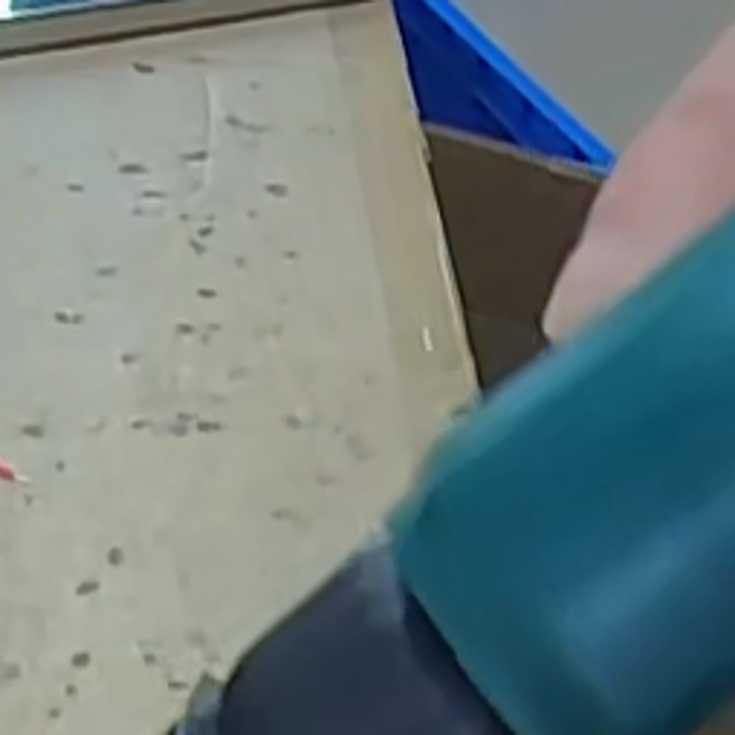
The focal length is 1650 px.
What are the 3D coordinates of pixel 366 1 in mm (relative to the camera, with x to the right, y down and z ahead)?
(0, -88, 393)

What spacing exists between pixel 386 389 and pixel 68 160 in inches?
3.61

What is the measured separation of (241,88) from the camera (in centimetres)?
35.7

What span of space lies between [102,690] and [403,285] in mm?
105

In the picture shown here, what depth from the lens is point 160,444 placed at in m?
0.272

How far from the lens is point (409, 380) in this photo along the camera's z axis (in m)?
0.285

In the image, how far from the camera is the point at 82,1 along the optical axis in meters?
0.369

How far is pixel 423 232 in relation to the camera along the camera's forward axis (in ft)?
1.065

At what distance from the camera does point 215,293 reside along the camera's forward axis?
0.303 meters

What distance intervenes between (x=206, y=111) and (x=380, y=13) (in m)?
0.061

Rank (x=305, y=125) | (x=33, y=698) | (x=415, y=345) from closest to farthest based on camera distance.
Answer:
(x=33, y=698) < (x=415, y=345) < (x=305, y=125)

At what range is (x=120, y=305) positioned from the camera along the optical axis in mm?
298

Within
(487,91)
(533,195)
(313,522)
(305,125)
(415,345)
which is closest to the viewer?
(313,522)

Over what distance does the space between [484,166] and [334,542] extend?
31.60 inches

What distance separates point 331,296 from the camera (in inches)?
11.98

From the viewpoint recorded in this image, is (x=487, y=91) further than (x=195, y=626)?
Yes

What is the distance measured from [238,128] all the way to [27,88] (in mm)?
48

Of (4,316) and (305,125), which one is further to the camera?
(305,125)

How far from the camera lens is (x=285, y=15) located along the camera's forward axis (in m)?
0.384

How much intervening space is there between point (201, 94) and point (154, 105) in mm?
12

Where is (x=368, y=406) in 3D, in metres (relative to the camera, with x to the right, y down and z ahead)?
(0.000, 0.007, 0.280)

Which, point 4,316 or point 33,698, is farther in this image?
point 4,316

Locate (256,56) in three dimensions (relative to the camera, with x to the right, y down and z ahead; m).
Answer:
(-0.025, -0.071, 0.370)
